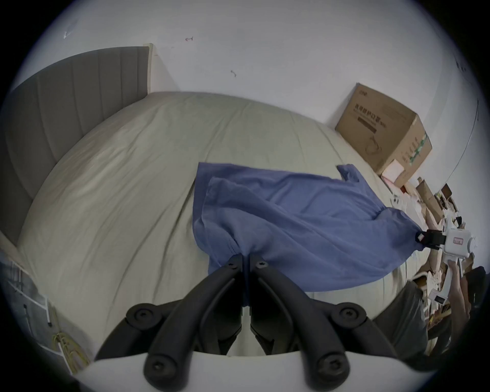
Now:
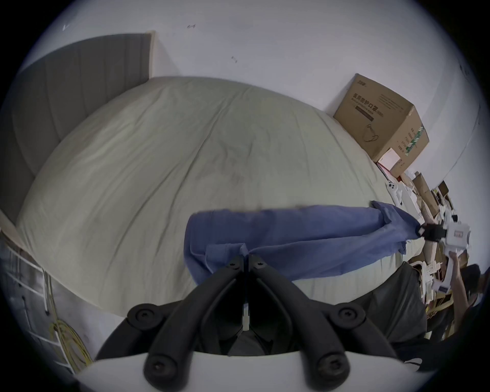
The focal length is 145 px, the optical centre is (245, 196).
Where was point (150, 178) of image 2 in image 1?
[142, 218]
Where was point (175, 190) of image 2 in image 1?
[169, 233]
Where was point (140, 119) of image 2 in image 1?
[134, 144]
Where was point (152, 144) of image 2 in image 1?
[145, 176]
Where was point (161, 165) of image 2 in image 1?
[154, 203]
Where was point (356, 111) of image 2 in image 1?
[357, 122]
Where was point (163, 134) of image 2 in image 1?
[156, 164]
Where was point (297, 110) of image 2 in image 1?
[298, 126]
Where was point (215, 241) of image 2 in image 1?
hidden
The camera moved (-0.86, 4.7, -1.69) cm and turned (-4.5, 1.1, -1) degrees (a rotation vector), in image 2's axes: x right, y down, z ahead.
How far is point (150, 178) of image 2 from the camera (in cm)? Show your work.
Same point in image 1: (142, 218)
Lens distortion: too large to triangulate
Depth ≈ 20.5 cm
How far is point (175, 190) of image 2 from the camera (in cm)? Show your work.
Same point in image 1: (169, 233)
Lens distortion: too large to triangulate
Depth ≈ 20.6 cm
